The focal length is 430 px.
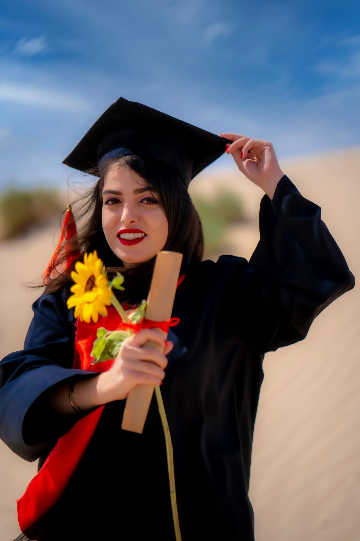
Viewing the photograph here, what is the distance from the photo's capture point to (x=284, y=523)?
12.3ft

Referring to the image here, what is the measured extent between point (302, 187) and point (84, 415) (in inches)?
768

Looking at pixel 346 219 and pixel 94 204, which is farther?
pixel 346 219

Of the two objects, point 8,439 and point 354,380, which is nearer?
point 8,439

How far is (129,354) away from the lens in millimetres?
1019

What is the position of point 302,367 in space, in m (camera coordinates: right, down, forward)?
(1.89, 1.49, 6.62)

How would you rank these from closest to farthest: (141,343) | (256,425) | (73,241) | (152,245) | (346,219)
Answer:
(141,343) → (152,245) → (73,241) → (256,425) → (346,219)

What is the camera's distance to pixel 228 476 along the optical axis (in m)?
1.39

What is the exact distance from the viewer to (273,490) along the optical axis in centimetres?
426

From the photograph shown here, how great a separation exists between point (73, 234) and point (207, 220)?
12.6 meters

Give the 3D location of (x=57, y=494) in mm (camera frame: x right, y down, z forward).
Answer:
(-387, 705, 1356)

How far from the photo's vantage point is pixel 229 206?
16.1 meters

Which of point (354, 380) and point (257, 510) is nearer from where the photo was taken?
point (257, 510)

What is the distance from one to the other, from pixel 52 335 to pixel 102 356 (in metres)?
0.53

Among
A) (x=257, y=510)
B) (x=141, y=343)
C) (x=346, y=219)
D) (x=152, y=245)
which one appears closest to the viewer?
(x=141, y=343)

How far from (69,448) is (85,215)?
107 cm

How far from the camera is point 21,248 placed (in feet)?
51.7

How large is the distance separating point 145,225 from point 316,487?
370 centimetres

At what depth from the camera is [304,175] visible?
2019 centimetres

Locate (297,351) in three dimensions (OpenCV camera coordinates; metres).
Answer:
(1.93, 1.33, 7.05)

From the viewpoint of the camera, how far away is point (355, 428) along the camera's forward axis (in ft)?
16.2

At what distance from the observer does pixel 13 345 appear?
9008 mm

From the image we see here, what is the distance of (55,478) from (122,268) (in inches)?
29.8
